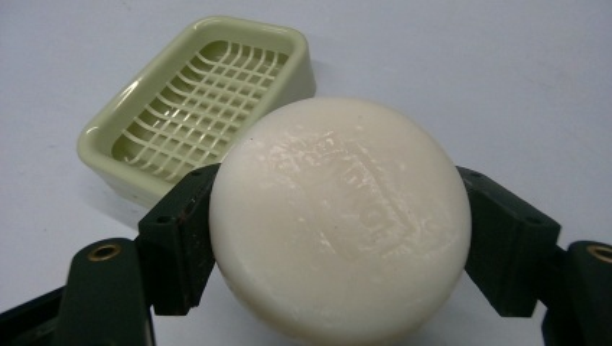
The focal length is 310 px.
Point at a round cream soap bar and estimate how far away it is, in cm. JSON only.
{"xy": [341, 227], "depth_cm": 7.1}
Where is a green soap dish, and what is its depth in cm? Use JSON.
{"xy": [230, 71], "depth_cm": 19.5}
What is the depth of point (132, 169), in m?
0.142
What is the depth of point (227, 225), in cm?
7.5
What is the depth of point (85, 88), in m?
0.229
